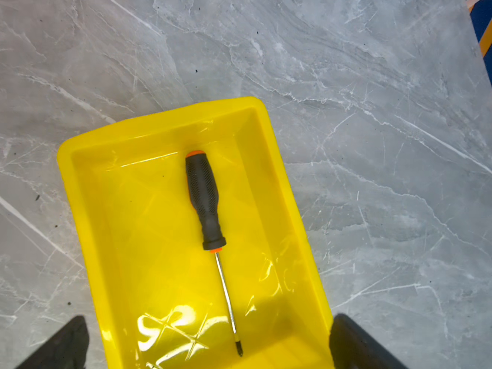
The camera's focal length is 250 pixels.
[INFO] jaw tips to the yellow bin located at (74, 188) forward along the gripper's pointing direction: 108 millimetres
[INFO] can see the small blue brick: 0
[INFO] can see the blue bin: 0
